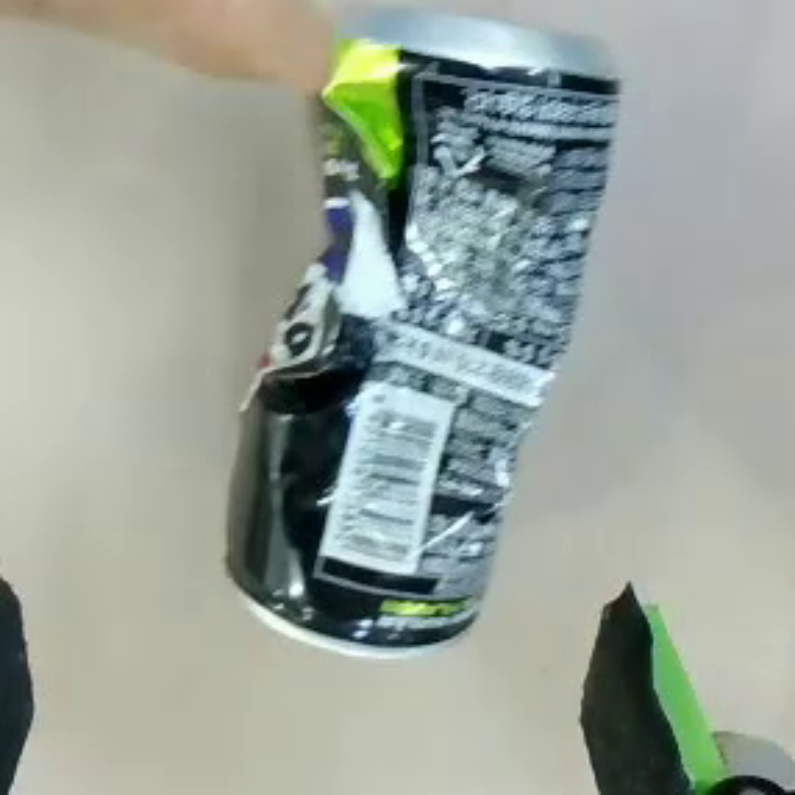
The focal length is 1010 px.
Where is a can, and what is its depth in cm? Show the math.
Position in the image: (421, 343)
Endpoints: (291, 303), (556, 366)
Size in pixels = sqrt((556 - 291)**2 + (366 - 303)**2) = 272 px
Physical size ~ 4.7 cm
Depth = focal length * physical size / size in pixels = 1010 * 4.7 / 272 = 17.5 cm
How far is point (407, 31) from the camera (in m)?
0.143
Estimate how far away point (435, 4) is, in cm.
18.3
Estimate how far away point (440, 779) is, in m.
0.244
